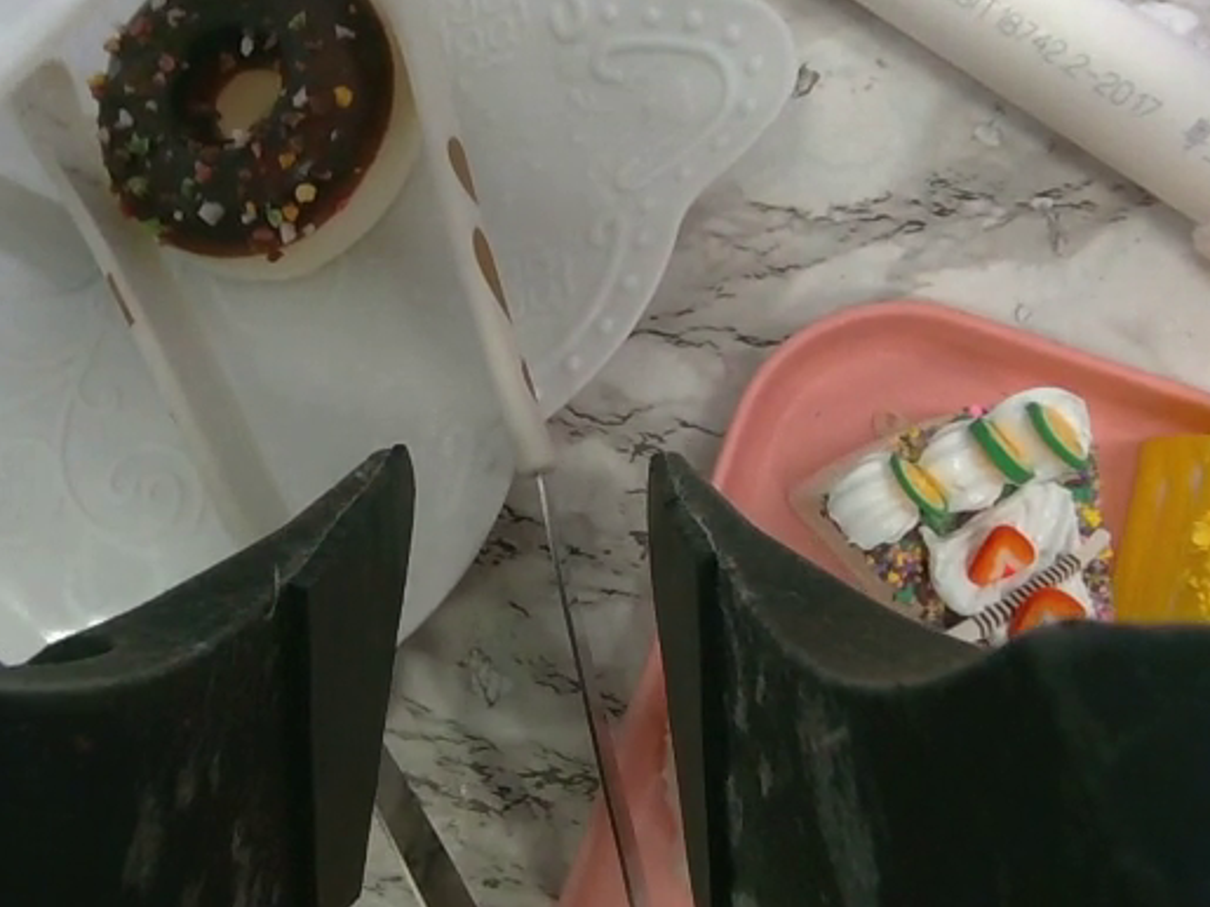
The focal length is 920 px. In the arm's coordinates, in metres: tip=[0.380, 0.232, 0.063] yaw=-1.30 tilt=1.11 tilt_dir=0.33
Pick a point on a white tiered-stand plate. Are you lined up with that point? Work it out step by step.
White tiered-stand plate: at (8, 487)
Where the gripper would land, going straight down: (559, 498)
Gap right in the image ~ -0.122 m
Gap up in the image ~ 0.004 m
Image right, in the arm's axes = (cos(yaw), sin(yaw)) = (cos(-1.30), sin(-1.30)) = (0.267, -0.964)
Image up, in the arm's axes = (-sin(yaw), cos(yaw)) = (0.964, 0.267)
Move = gap right * image right + gap up * image up = -0.122 * (0.267, -0.964) + 0.004 * (0.964, 0.267) = (-0.029, 0.119) m
Target = tip + move = (0.380, 0.232) + (-0.029, 0.119) = (0.351, 0.351) m
Distance to move = sqrt((-0.029)**2 + 0.119**2) = 0.122 m
Lined up (within 0.02 m)? 0.122 >= 0.02, so no
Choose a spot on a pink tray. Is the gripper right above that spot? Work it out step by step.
Pink tray: at (917, 360)
Where the gripper would land, going straight down: (559, 498)
Gap right in the image ~ 0.073 m
Gap up in the image ~ 0.025 m
Image right, in the arm's axes = (cos(yaw), sin(yaw)) = (cos(-1.30), sin(-1.30)) = (0.267, -0.964)
Image up, in the arm's axes = (-sin(yaw), cos(yaw)) = (0.964, 0.267)
Move = gap right * image right + gap up * image up = 0.073 * (0.267, -0.964) + 0.025 * (0.964, 0.267) = (0.044, -0.064) m
Target = tip + move = (0.380, 0.232) + (0.044, -0.064) = (0.424, 0.168) m
Distance to move = sqrt(0.044**2 + (-0.064)**2) = 0.078 m
Lined up (within 0.02 m)? 0.078 >= 0.02, so no
